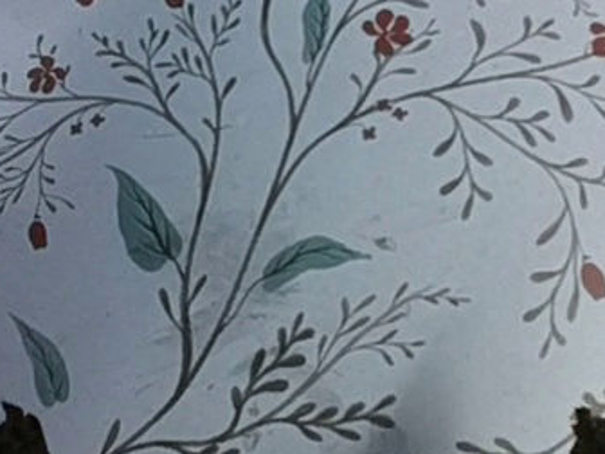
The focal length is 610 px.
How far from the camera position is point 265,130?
6.41 inches

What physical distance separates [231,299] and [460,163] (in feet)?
0.227

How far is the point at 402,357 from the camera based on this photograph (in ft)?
0.477

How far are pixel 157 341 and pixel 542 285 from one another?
9.8cm

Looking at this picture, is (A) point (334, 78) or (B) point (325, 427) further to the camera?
(A) point (334, 78)

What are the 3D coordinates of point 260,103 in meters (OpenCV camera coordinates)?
(-0.012, -0.034, 0.165)

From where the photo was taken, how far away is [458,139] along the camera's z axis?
6.33 inches

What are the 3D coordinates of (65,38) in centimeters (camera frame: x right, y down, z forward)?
(-7.3, -5.6, 17.3)

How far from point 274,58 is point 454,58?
5.2cm

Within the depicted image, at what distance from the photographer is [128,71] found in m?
0.169

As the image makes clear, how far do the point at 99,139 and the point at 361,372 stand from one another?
93 mm

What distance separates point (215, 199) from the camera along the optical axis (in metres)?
0.157

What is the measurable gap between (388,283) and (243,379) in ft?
0.138

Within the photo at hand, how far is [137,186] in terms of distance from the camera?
0.159 metres

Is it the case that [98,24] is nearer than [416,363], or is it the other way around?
[416,363]

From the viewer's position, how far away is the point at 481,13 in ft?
0.567

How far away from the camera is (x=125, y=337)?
14.8 centimetres

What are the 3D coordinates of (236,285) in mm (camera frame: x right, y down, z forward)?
(-16, 15, 151)

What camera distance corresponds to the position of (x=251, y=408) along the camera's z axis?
14.3 centimetres

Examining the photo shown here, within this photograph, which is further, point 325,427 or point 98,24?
point 98,24

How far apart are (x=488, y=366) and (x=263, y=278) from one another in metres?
0.060
